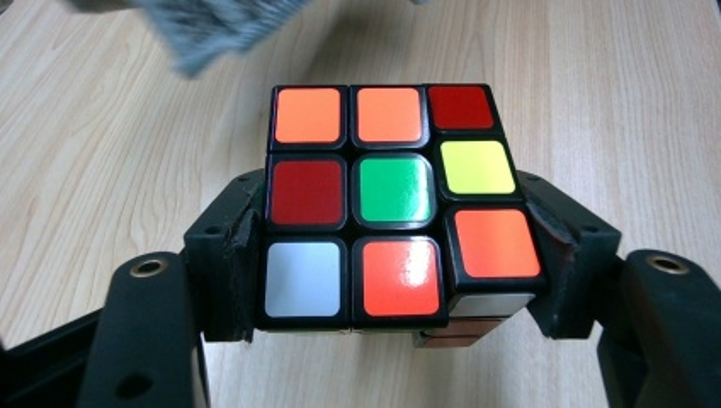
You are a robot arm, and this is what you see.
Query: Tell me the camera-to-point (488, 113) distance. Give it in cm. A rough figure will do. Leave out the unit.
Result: 10
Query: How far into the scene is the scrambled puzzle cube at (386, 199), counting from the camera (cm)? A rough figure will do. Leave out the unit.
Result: 9
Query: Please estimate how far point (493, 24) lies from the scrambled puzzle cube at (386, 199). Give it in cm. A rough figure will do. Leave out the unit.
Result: 18
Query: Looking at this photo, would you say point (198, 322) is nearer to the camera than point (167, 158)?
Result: yes
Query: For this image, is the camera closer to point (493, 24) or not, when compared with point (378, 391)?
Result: no
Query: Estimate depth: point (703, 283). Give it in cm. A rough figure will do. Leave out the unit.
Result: 6
